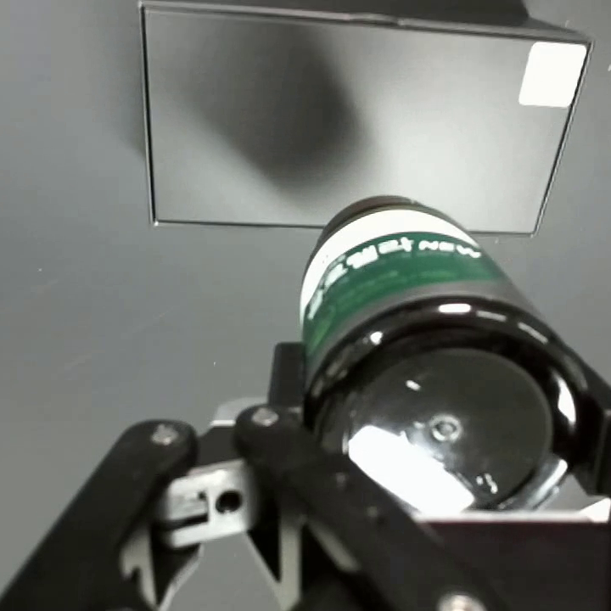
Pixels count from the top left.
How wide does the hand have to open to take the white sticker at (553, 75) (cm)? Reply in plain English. I'd say 2.7 centimeters.
